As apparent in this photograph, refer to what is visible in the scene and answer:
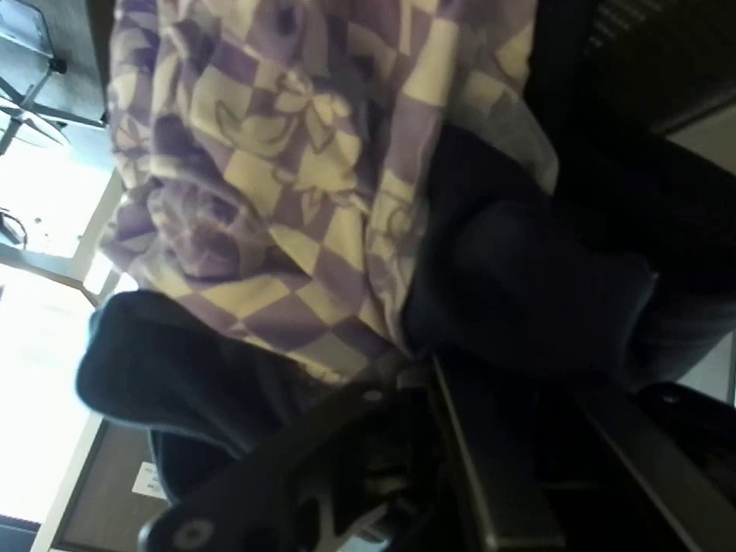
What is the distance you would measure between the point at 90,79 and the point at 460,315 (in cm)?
319.2

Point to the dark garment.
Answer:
(526, 284)

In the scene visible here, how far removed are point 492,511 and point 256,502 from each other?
3.5 centimetres

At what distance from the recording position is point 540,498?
7.8 centimetres

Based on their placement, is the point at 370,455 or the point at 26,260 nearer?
the point at 370,455

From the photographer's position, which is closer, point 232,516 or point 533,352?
point 232,516

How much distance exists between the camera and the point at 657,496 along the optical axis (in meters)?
0.083

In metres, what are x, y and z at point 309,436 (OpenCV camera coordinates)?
(-0.011, 0.029, 0.102)

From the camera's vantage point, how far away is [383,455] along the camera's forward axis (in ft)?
0.382

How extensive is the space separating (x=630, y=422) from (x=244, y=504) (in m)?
0.070

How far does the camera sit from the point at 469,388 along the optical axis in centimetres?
11.5

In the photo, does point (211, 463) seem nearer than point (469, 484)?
No

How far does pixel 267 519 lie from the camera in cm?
8.2

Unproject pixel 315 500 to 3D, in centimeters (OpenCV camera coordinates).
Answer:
(-0.9, 3.8, 9.6)

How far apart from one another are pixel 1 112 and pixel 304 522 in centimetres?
386.9

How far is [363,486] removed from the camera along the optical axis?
11.7 centimetres

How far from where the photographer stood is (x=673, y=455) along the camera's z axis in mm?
92

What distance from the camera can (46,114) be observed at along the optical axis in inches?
124.37
